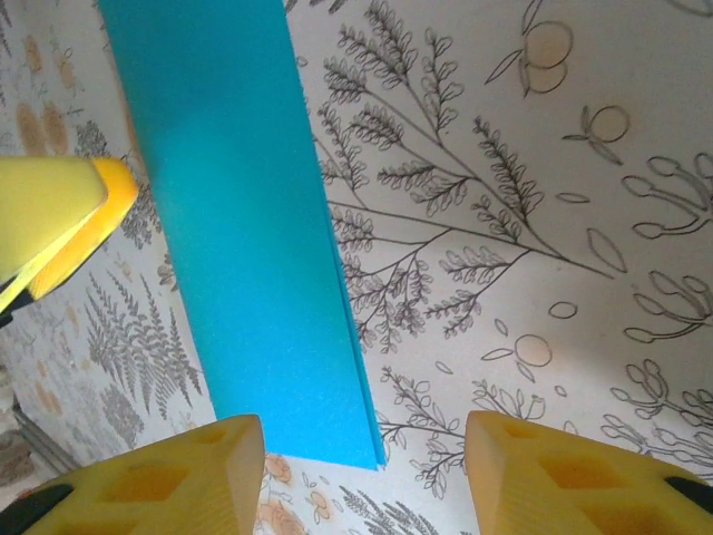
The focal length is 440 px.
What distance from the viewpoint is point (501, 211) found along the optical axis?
0.104m

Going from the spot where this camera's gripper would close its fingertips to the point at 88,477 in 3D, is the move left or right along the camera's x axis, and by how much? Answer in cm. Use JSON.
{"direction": "left", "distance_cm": 4.2}

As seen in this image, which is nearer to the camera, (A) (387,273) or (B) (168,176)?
(A) (387,273)

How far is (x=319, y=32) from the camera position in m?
0.120

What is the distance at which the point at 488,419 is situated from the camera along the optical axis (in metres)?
0.084

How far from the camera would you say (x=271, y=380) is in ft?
0.609

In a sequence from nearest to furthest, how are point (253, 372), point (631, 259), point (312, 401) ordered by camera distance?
point (631, 259) < point (312, 401) < point (253, 372)

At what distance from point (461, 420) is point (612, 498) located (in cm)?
7.3

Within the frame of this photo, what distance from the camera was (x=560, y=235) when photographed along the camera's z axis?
97 millimetres

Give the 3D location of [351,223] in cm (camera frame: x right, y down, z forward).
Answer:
(-0.3, -1.3, 13.3)

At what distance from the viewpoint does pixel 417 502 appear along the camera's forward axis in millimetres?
152

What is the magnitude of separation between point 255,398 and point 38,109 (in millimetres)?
216

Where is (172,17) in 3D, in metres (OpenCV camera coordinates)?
(-0.068, -0.091, 0.156)

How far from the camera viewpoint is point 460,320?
0.120 m

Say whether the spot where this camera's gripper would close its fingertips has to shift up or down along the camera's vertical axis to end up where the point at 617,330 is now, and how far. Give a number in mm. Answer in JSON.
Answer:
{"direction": "up", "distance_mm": 22}

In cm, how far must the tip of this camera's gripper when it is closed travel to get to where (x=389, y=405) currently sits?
5.5

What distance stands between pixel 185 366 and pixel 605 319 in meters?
0.206

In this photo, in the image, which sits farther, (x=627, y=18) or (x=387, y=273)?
(x=387, y=273)

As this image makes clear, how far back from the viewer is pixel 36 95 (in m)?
0.249

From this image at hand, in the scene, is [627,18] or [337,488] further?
[337,488]

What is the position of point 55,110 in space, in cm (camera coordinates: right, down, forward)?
(-17.0, -8.7, 24.0)

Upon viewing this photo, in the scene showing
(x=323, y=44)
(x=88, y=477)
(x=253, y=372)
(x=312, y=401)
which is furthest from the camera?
(x=253, y=372)

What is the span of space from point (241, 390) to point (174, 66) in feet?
0.462

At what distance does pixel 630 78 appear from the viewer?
8.1 cm

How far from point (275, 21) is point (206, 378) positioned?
0.168 m

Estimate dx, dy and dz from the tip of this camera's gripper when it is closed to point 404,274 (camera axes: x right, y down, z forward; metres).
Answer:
(0.012, -0.033, 0.033)

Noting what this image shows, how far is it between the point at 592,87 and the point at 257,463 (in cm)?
10.1
